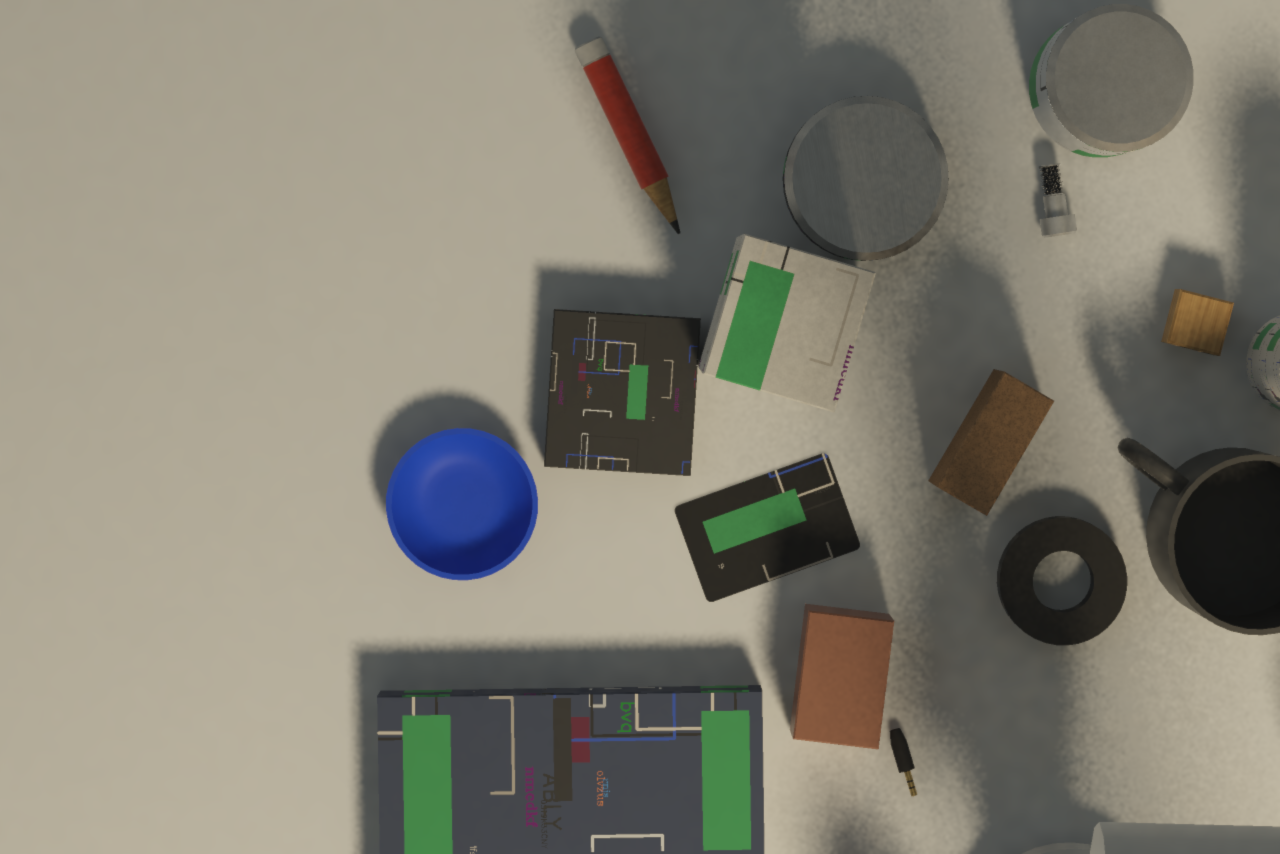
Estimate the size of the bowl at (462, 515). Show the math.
Actual size ~ 7.9 cm
Endpoints: (462, 428), (462, 579)
Size in the image = 579 - 428 = 151 px
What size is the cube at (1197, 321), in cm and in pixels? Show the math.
Actual size ~ 3.1 cm
Endpoints: (1168, 314), (1226, 329)
Size in the image = sqrt((1226 - 1168)**2 + (329 - 314)**2) = 60 px
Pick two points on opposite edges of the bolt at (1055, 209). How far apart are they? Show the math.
Actual size ~ 3.7 cm
Endpoints: (1049, 165), (1059, 235)
Size in the image = sqrt((1059 - 1049)**2 + (235 - 165)**2) = 71 px
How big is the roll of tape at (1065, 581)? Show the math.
Actual size ~ 6.7 cm
Endpoints: (997, 581), (1126, 581)
Size in the image = 1126 - 997 = 129 px
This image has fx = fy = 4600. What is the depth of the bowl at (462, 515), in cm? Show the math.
Distance = focal length * actual size / size in the image = 4600 * 7.9 / 151 = 240.7 cm
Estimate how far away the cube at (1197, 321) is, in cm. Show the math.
Distance = focal length * actual size / size in the image = 4600 * 3.1 / 60 = 237.7 cm
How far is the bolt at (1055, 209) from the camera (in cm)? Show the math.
Distance = focal length * actual size / size in the image = 4600 * 3.7 / 71 = 239.7 cm
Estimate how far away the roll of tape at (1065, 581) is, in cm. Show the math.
Distance = focal length * actual size / size in the image = 4600 * 6.7 / 129 = 238.9 cm
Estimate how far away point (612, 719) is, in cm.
238.8
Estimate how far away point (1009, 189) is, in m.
2.410
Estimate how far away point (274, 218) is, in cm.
241.0
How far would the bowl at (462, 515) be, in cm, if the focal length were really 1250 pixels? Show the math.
Distance = focal length * actual size / size in the image = 1250 * 7.9 / 151 = 65.4 cm
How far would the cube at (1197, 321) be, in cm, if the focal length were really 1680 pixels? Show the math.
Distance = focal length * actual size / size in the image = 1680 * 3.1 / 60 = 86.8 cm
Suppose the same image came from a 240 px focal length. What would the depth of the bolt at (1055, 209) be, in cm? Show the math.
Distance = focal length * actual size / size in the image = 240 * 3.7 / 71 = 12.5 cm
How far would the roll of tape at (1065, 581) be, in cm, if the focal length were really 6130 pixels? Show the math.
Distance = focal length * actual size / size in the image = 6130 * 6.7 / 129 = 318.4 cm
